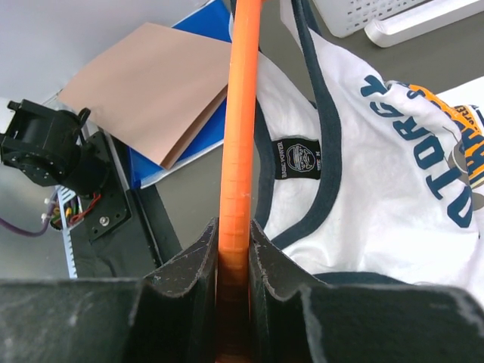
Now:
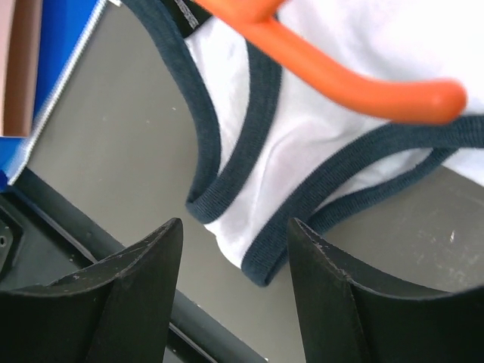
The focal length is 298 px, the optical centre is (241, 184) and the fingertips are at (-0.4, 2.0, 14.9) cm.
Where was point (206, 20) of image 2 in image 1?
[291, 178]
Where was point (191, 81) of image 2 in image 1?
[266, 195]
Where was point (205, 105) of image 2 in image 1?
[266, 207]
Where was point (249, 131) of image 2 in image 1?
[285, 235]
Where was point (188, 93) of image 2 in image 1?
[261, 198]
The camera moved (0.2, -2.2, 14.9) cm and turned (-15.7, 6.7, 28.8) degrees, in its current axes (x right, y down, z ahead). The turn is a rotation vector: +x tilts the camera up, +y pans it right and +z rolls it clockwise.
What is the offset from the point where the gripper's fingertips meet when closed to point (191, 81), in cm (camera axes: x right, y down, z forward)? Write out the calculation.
In image 1: (266, 195)
Lens distortion: small, but the parallax is too slight for a reliable depth
Depth by eye ≈ 18.6 cm
Right of the camera = (x - centre x) · depth / focal length = (191 - 241) · 18.6 / 298 = -3.1 cm
Down from the camera = (y - centre y) · depth / focal length = (81 - 184) · 18.6 / 298 = -6.4 cm
Offset = (right, down, depth) - fingertips = (-3.1, -6.4, 18.6) - (-0.4, 2.0, 14.9) = (-2.7, -8.4, 3.7) cm
Between the fingers? no
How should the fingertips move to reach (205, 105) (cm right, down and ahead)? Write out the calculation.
In image 1: (266, 207)
Lens distortion: small
With the camera's turn undone = (266, 207) rotated by (15.7, -6.7, -28.8) degrees = (220, 121)
Parallax in y = 121 - 105 = 16 px
Pixels from centre = 121 - 184 = -63 px
Depth = (focal length · move down - pixels from centre · move ahead) / parallax = (298 · (-2.2) - (-63) · 14.9) / 16 = (-655.6 - (-938.7)) / 16 = 283.1 / 16 = 17.7 cm
Right of the camera = (x - centre x) · depth / focal length = (205 - 241) · 17.7 / 298 = -2.1 cm
Down from the camera = (y - centre y) · depth / focal length = (105 - 184) · 17.7 / 298 = -4.7 cm
Offset = (right, down, depth) - fingertips = (-2.1, -4.7, 17.7) - (-0.4, 2.0, 14.9) = (-1.7, -6.7, 2.8) cm
Between the fingers? no
